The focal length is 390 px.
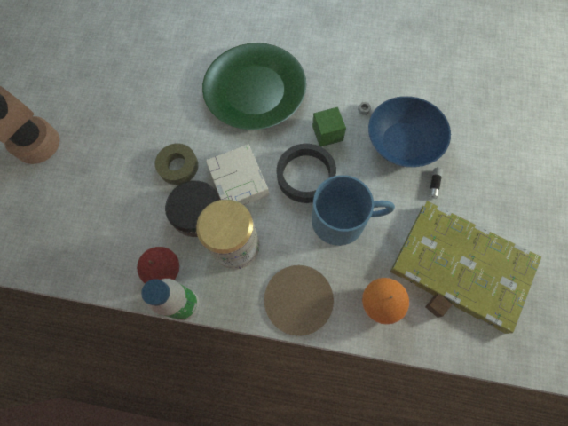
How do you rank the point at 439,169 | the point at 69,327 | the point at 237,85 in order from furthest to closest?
the point at 69,327, the point at 237,85, the point at 439,169

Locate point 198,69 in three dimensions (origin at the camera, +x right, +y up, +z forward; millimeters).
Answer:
(-159, 266, 726)

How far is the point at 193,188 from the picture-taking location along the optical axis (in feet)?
1.99

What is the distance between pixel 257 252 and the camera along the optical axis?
0.59 meters

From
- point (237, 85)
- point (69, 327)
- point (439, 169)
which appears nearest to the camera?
point (439, 169)

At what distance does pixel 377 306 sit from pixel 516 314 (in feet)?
0.66

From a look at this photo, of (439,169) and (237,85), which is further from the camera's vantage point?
(237,85)

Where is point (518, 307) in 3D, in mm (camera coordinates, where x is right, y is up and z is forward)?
(328, -132, 545)

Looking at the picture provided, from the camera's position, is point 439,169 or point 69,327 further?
point 69,327

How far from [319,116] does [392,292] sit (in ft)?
0.98

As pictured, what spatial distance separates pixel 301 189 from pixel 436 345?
0.31 m

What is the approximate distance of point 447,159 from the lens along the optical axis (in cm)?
64.9

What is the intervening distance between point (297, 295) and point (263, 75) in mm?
399

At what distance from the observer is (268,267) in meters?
0.60

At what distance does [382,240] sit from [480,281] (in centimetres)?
14.7

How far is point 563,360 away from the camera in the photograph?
1.775 feet

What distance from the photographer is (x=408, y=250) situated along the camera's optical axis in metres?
0.58

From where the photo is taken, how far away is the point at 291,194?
614mm

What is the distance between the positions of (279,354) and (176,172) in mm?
983

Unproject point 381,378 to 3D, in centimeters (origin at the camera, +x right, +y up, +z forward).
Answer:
(34.3, -58.3, 137.7)

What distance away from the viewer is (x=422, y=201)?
62.5cm

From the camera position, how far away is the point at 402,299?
52.2cm
